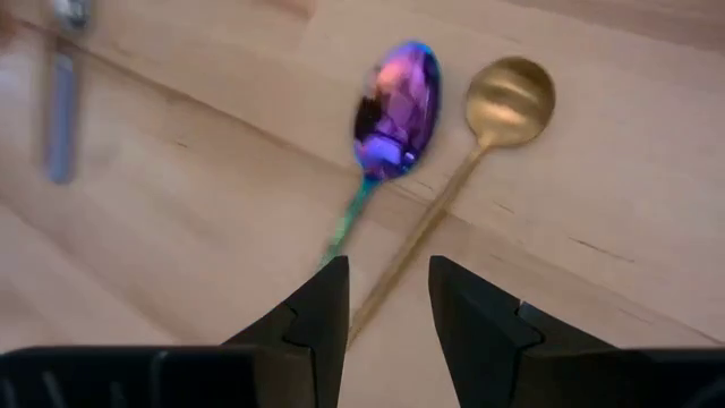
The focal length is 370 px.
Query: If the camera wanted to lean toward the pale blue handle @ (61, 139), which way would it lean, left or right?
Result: left
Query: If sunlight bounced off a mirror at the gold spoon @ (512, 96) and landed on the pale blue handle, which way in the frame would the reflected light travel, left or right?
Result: left
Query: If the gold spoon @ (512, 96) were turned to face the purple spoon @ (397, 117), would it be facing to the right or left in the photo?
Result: left
